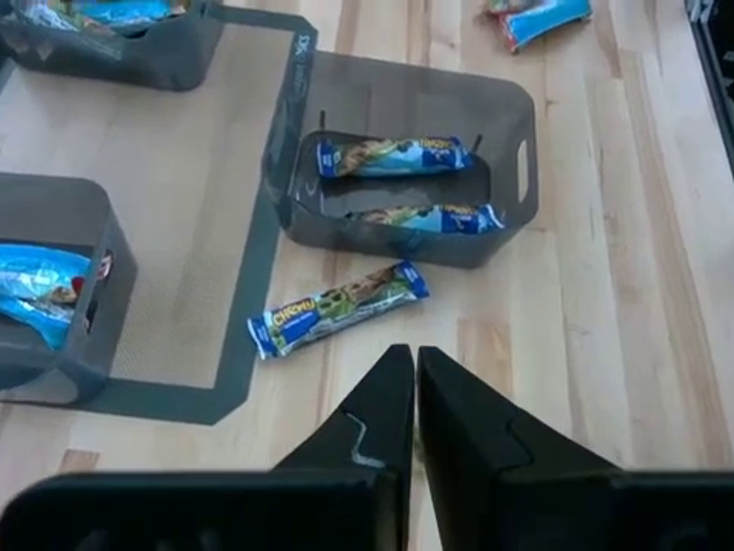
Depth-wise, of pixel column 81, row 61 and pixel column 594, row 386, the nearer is pixel column 594, row 386.
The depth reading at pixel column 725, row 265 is 17 in.
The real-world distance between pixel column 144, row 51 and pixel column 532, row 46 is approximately 15 in.
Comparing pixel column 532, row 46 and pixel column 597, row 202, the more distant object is pixel column 532, row 46.
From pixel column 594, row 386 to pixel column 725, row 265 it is 7 in.
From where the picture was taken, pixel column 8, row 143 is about 17 in away.
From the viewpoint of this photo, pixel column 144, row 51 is 17 in away.
